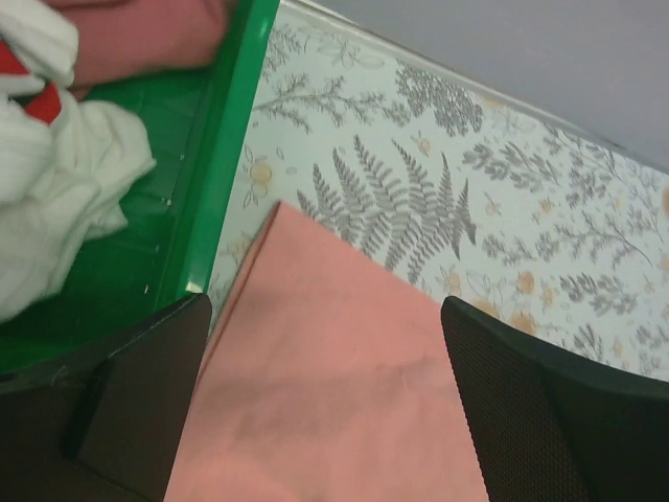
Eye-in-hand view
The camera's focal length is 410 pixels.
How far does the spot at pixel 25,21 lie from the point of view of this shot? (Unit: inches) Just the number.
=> 6
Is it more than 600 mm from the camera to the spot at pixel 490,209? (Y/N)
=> N.
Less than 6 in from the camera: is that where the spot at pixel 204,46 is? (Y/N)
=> N.
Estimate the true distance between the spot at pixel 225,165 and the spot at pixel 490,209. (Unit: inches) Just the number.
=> 9
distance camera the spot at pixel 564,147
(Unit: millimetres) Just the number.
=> 357
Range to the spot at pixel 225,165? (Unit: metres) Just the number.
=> 0.17
